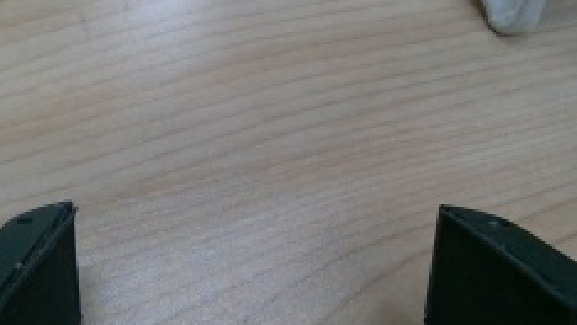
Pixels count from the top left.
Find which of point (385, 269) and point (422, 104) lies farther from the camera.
Point (422, 104).
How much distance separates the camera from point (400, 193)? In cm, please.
~13.1 centimetres.
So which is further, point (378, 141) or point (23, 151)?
Point (378, 141).
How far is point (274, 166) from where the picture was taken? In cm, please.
~12.9 centimetres.
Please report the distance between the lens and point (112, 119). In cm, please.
~12.7 centimetres.
